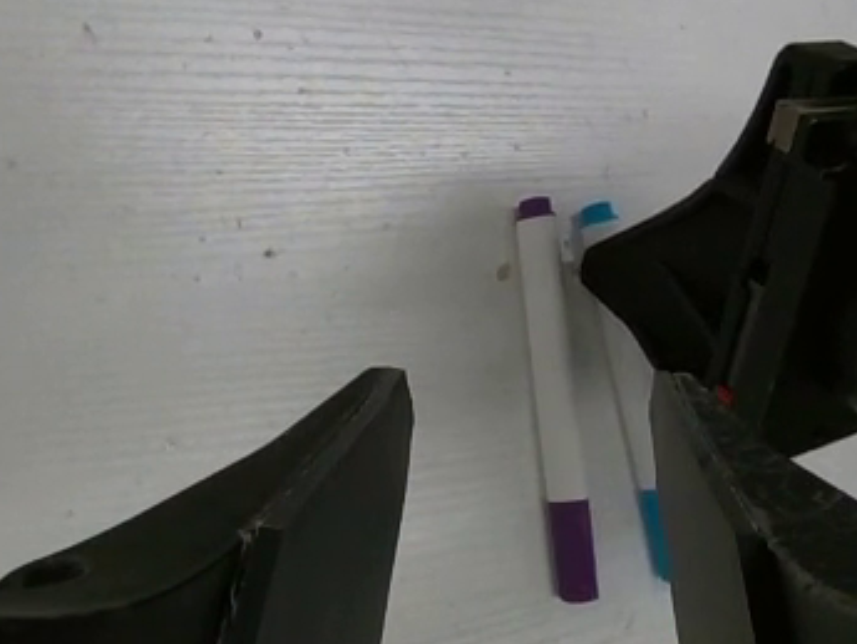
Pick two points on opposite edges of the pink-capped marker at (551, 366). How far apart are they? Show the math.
Physical size ≈ 12.2 cm
Edge pixels: (533, 197), (577, 600)
Size in pixels = √((577 - 533)² + (600 - 197)²) = 405 px
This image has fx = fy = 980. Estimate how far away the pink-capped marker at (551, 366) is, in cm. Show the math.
Depth = focal length · physical size / size in pixels = 980 · 12.2 / 405 = 29.5 cm
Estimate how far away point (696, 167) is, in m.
0.34
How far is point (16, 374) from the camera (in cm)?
23.1
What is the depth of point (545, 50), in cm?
31.7
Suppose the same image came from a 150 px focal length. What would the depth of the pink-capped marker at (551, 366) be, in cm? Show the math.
Depth = focal length · physical size / size in pixels = 150 · 12.2 / 405 = 4.5 cm
